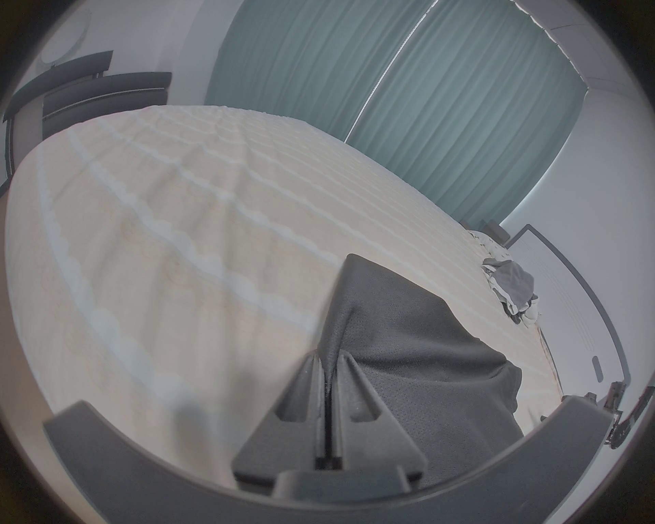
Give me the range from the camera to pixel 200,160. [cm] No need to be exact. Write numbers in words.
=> Eighteen centimetres
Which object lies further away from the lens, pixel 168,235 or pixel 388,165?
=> Pixel 388,165
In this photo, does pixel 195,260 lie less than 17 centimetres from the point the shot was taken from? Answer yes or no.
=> Yes
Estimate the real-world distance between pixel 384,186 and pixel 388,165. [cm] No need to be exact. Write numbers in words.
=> One hundred five centimetres
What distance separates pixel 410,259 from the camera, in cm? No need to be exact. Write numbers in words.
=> Twenty-seven centimetres
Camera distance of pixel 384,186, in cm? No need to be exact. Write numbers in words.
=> Fifty-seven centimetres
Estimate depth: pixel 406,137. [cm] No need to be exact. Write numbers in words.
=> One hundred nineteen centimetres
